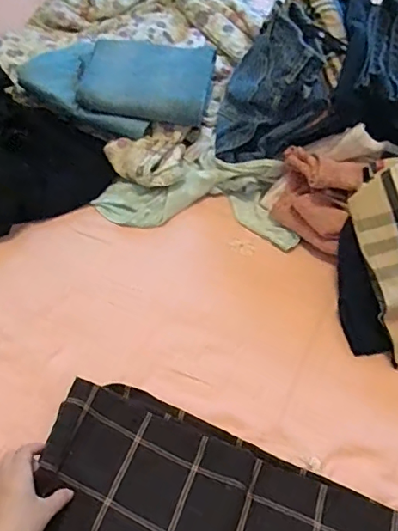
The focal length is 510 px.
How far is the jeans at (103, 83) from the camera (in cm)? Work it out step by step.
Opposite edges: (17, 78), (211, 95)
Real span ≈ 36.4 cm
Span in the image = √((211 - 17)² + (95 - 78)²) = 195 px
Depth = focal length × real span / span in the image = 510 × 36.4 / 195 = 95.2 cm
